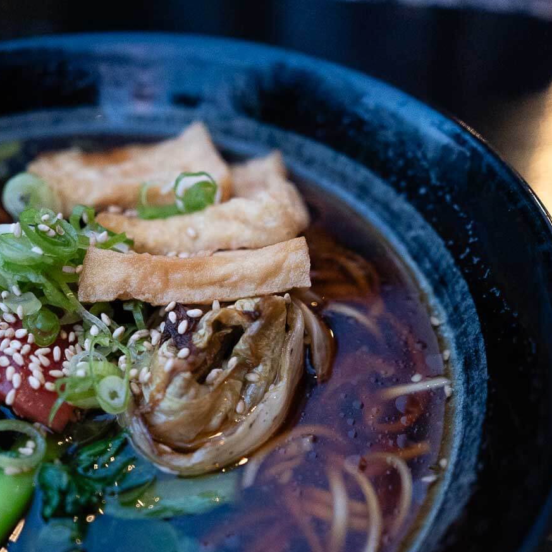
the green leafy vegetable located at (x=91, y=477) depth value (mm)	220
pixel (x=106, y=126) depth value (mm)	326
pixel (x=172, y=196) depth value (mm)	288
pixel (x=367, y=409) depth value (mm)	232
